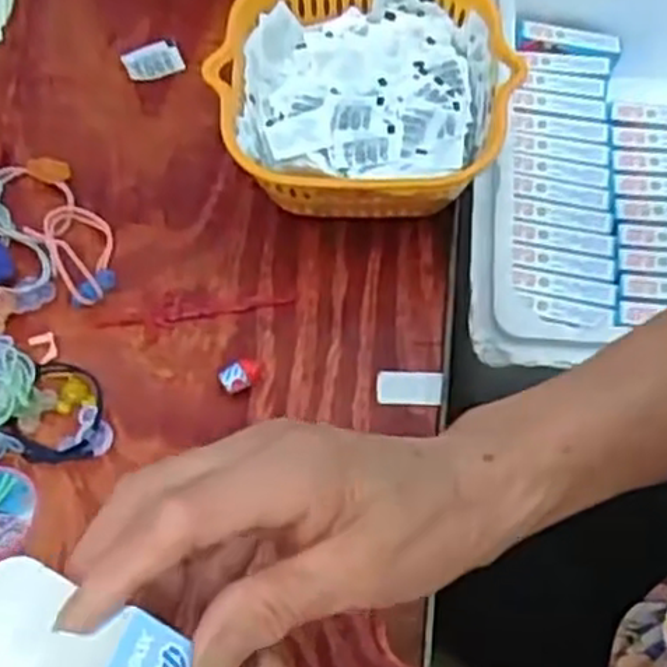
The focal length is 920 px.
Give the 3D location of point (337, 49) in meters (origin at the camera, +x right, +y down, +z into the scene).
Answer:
(0.002, -0.148, 0.503)

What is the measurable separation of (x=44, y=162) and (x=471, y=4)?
0.785 ft

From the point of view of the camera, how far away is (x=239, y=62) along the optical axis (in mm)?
478

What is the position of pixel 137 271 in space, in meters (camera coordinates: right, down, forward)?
(-0.102, -0.031, 0.483)

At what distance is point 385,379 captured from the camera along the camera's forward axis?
1.479ft

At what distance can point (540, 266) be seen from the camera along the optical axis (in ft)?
2.41

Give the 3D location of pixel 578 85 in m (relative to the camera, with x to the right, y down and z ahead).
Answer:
(0.210, -0.210, 0.817)

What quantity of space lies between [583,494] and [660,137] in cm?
55.4

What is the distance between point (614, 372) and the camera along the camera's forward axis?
0.33m

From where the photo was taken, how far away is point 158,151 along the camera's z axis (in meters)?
0.52

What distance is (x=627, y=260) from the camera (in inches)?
28.94

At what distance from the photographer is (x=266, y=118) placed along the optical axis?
0.50m

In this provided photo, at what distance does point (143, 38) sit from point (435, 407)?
0.29m

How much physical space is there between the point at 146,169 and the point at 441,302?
0.587ft

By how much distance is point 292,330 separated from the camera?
467 mm

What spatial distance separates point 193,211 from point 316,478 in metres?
0.27

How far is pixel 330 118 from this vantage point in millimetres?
489
